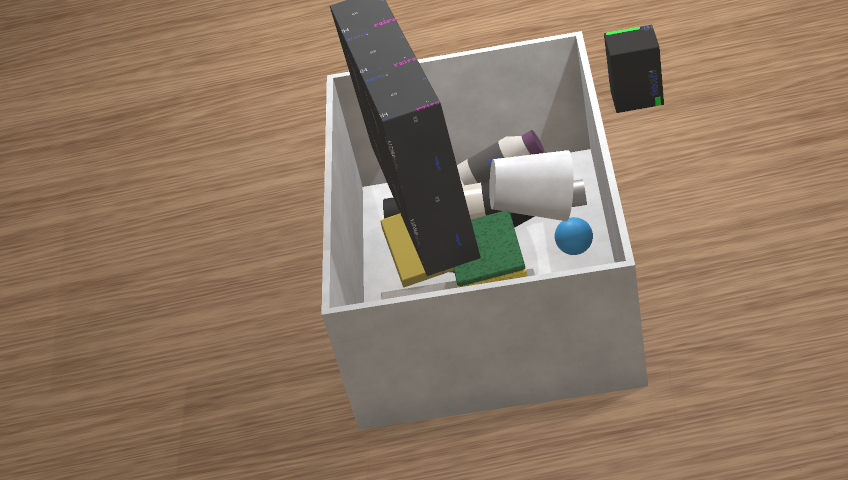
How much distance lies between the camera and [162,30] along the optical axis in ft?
6.89

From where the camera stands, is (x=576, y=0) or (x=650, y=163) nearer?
(x=650, y=163)

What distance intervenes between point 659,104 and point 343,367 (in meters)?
0.60

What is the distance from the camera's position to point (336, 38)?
2.00m

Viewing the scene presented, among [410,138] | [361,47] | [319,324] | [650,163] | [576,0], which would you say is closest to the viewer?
[410,138]

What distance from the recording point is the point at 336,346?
1354 mm

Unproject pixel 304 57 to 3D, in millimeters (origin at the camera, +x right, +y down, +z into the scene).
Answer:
(-170, -259, 1976)

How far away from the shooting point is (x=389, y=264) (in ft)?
5.29

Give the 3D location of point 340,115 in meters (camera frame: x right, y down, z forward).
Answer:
(-0.098, -0.146, 1.630)

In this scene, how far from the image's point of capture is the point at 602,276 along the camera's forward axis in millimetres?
1307

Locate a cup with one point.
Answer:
[533, 185]

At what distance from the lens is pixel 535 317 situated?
4.393ft

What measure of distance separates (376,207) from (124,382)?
369mm

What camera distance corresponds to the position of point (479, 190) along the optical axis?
158.8cm

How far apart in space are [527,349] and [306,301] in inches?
13.02

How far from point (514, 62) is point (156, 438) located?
0.59 metres

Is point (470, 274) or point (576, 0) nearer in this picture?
point (470, 274)

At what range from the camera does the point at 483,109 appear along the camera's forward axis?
5.438 feet
